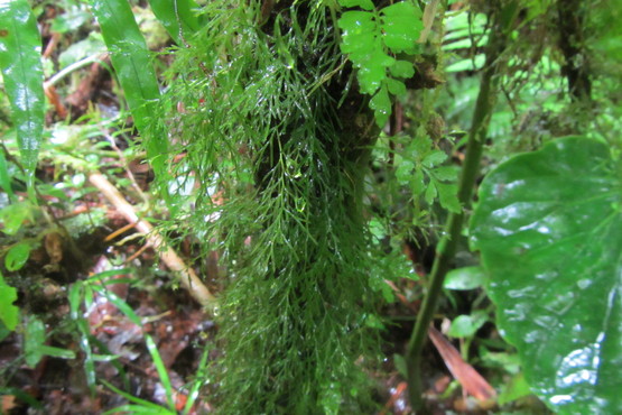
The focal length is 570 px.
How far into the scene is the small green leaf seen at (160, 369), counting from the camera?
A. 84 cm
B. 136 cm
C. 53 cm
C.
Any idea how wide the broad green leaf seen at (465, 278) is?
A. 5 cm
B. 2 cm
B.
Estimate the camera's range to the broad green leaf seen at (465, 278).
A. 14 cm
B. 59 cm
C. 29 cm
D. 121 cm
B.
